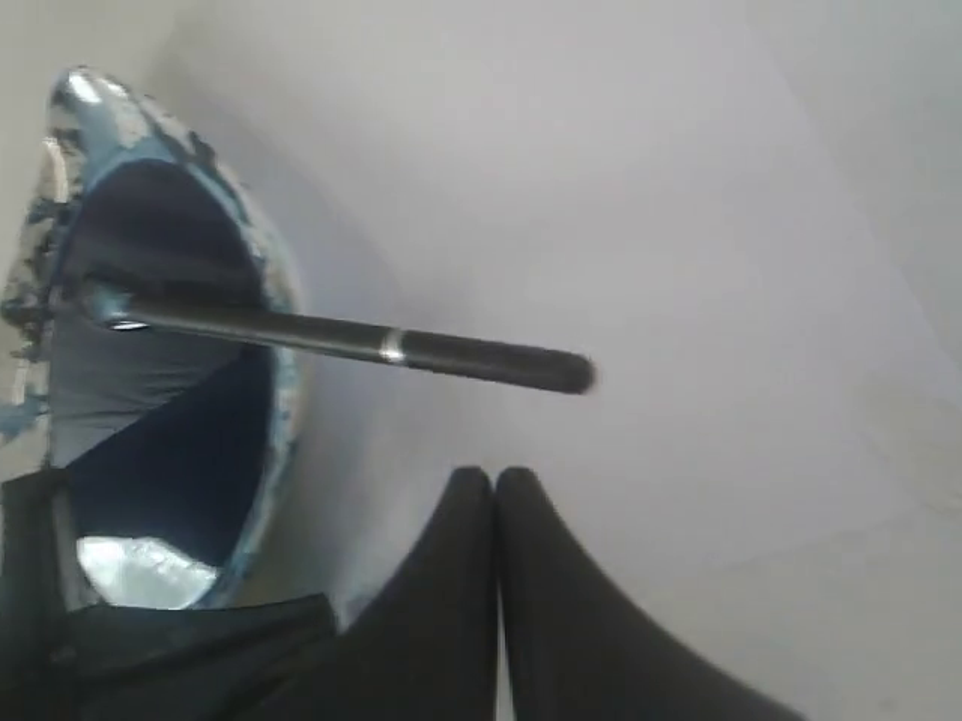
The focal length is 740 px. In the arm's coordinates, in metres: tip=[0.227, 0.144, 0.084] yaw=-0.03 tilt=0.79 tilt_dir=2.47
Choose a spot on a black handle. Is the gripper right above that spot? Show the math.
Black handle: pixel (559, 371)
Where the gripper would land: (693, 488)
Gap right in the image: about -0.005 m
Gap up in the image: about 0.028 m
Image right, in the arm's axes = (cos(yaw), sin(yaw)) = (cos(-0.03), sin(-0.03)) = (1.000, -0.030)
Image up, in the arm's axes = (-sin(yaw), cos(yaw)) = (0.030, 1.000)
Move = gap right * image right + gap up * image up = -0.005 * (1.000, -0.030) + 0.028 * (0.030, 1.000) = (-0.004, 0.028) m
Goal = tip + move = (0.227, 0.144) + (-0.004, 0.028) = (0.223, 0.172) m
Distance to move = sqrt((-0.004)^2 + 0.028^2) = 0.028 m
Lined up (within 0.02 m)? 0.028 >= 0.02, so no
